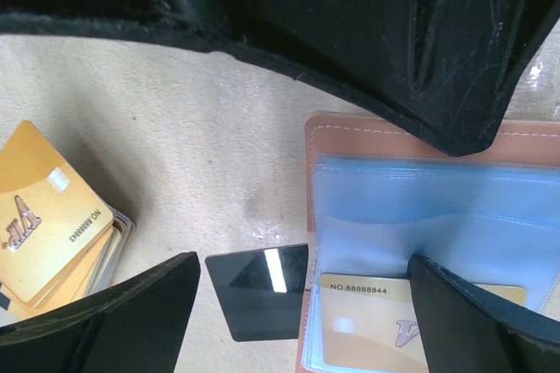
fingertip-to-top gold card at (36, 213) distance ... 12.6 centimeters
